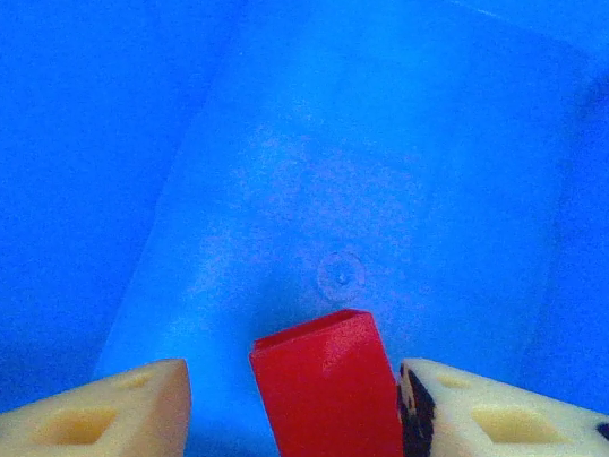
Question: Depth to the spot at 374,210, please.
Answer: Approximately 149mm.

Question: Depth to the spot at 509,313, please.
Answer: Approximately 146mm.

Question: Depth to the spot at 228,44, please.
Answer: Approximately 152mm.

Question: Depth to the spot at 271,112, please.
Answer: Approximately 151mm.

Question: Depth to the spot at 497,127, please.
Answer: Approximately 157mm.

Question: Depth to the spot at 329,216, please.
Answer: Approximately 147mm.

